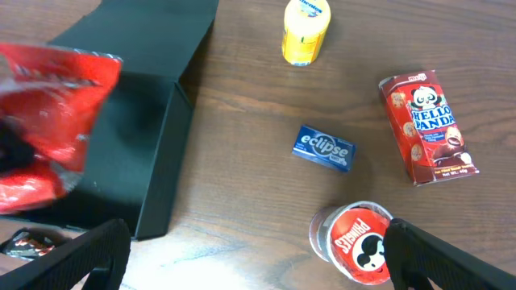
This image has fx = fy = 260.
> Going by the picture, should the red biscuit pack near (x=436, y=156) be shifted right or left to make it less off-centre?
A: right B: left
B
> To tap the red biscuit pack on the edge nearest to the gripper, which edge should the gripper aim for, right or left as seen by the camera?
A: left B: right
A
